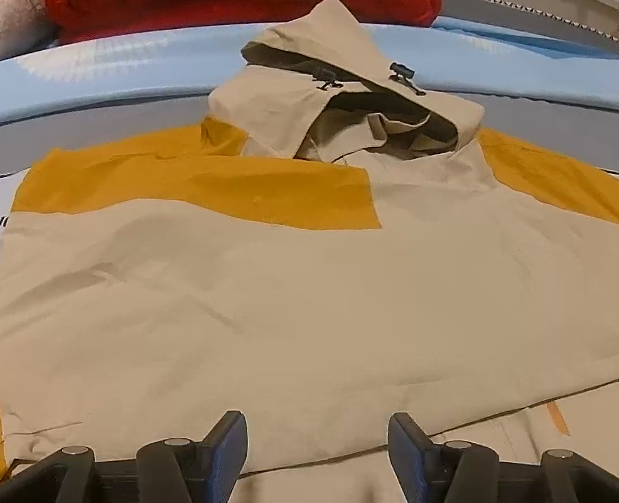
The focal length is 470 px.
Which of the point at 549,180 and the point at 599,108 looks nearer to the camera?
the point at 549,180

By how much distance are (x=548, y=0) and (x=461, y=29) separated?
1.930 ft

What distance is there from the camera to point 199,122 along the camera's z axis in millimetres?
467

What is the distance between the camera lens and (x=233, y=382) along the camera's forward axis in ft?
0.78

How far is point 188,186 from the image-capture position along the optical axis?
32.1 cm

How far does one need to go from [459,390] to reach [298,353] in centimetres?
9.3

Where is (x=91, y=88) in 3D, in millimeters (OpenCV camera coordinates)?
(-254, -198, 491)

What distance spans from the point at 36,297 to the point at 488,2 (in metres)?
1.25

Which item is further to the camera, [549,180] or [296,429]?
[549,180]

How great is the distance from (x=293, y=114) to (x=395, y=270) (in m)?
0.16

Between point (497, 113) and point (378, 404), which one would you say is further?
point (497, 113)

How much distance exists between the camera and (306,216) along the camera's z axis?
328mm

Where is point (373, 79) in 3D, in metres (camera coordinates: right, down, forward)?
(0.059, -0.164, 0.423)

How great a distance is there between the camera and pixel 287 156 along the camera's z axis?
37.8 cm

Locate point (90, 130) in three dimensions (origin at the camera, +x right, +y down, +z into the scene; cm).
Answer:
(-23.0, -13.3, 44.9)

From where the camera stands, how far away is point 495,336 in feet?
0.90

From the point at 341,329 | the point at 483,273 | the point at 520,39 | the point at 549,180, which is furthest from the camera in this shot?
the point at 520,39

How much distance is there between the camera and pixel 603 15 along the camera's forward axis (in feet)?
3.65

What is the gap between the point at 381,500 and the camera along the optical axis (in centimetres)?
21.0

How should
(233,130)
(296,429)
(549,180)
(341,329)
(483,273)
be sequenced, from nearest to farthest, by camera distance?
(296,429), (341,329), (483,273), (233,130), (549,180)

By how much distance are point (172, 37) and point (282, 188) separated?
14.11 inches

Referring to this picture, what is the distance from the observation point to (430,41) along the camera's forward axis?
0.64 meters

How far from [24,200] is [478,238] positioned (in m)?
0.35
